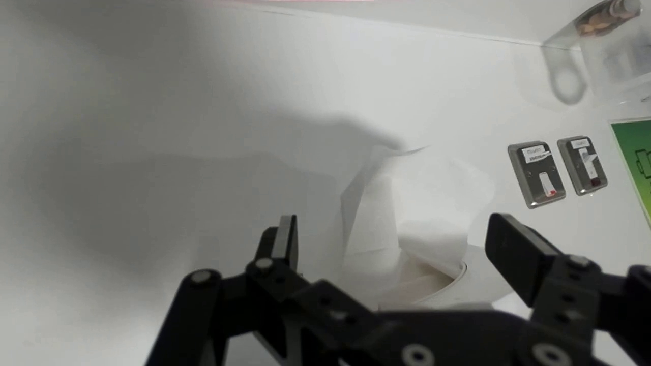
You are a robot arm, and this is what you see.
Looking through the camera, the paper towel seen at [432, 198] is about 24.2 cm away.
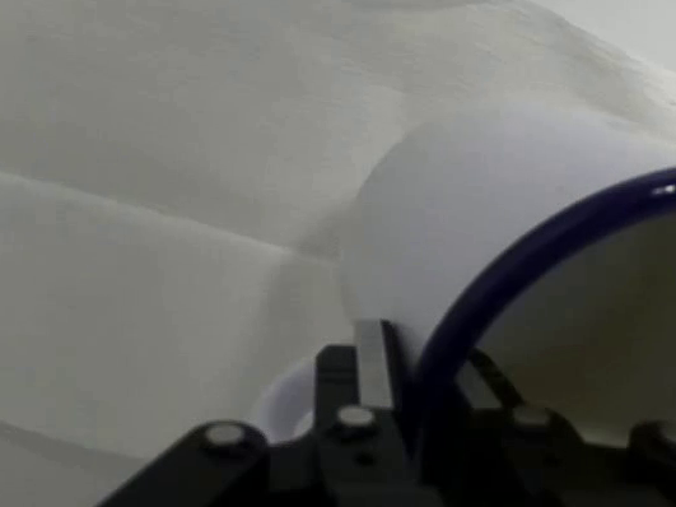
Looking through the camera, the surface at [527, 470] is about 11.8 cm away.
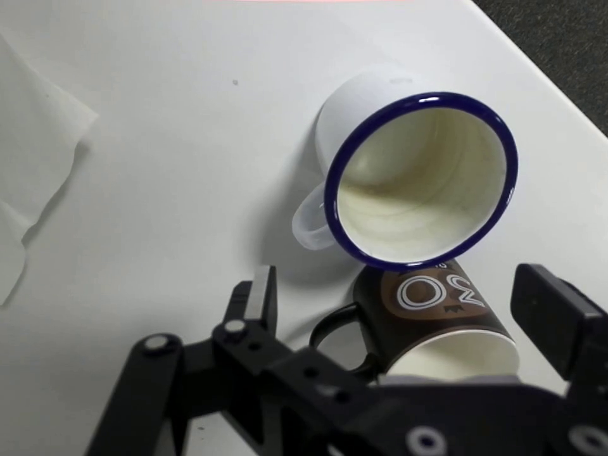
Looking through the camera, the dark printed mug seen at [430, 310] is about 26.1 cm away.
